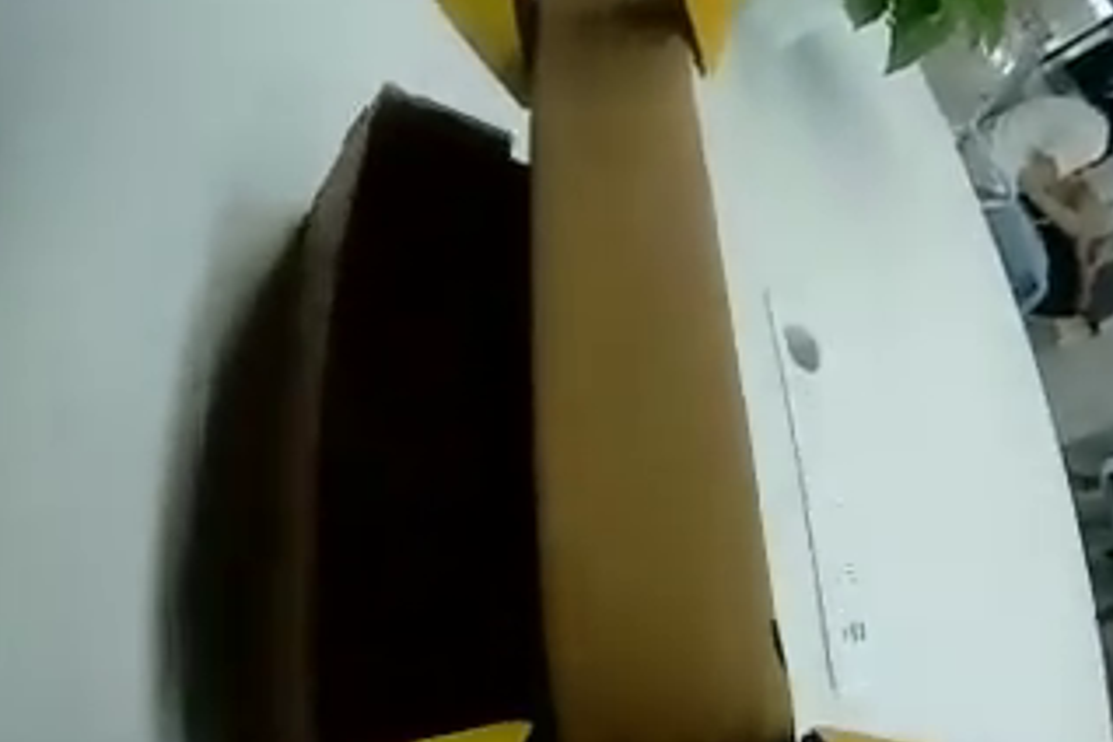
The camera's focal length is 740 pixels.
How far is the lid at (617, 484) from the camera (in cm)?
13.6
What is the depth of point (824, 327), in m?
0.602
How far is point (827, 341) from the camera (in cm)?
59.6
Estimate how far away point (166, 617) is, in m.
0.230
